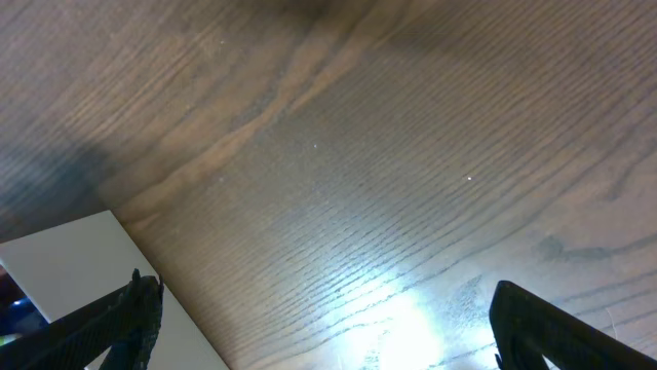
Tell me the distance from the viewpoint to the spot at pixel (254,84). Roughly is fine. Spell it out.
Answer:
Twenty-five centimetres.
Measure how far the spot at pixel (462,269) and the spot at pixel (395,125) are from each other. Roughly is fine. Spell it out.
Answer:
Twelve centimetres.
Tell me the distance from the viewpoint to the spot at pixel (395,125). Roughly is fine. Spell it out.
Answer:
Twenty-four centimetres.
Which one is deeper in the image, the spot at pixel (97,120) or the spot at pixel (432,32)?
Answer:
The spot at pixel (97,120).
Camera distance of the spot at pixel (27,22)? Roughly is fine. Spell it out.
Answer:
Twenty-seven centimetres.
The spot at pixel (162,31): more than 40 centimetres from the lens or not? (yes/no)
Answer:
No.
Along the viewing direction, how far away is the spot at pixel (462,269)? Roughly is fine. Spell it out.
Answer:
Twenty-five centimetres.
